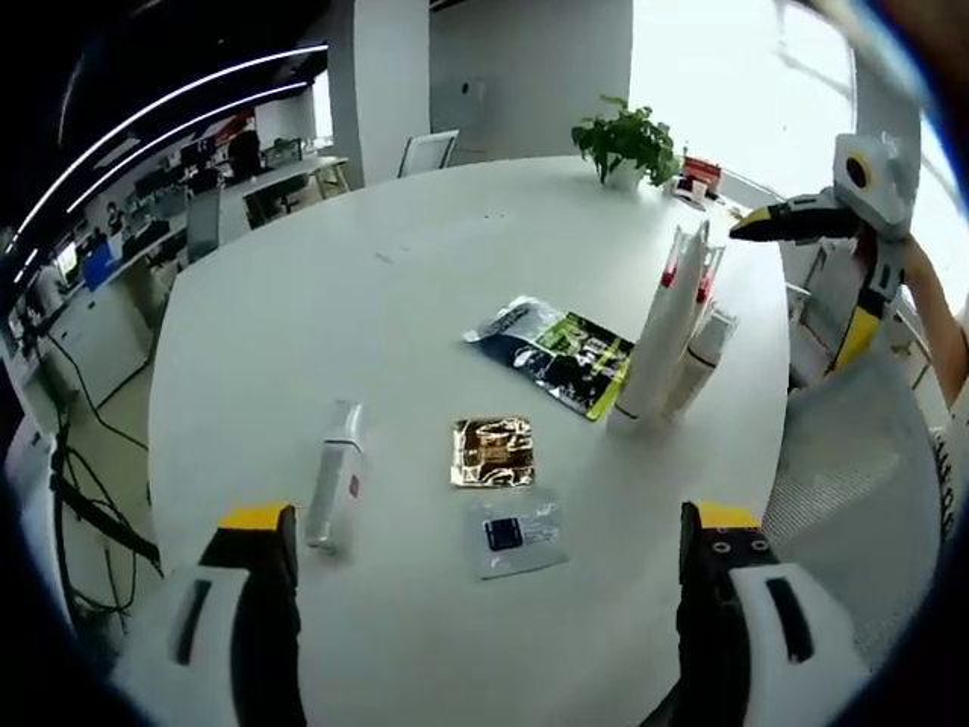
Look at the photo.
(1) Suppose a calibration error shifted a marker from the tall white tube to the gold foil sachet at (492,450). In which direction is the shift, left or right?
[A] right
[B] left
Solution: [B]
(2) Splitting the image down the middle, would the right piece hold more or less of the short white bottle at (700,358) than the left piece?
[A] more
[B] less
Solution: [A]
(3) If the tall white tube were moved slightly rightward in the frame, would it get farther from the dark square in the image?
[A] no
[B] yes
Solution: [B]
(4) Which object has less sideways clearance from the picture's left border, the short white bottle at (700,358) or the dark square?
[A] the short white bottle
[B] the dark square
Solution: [B]
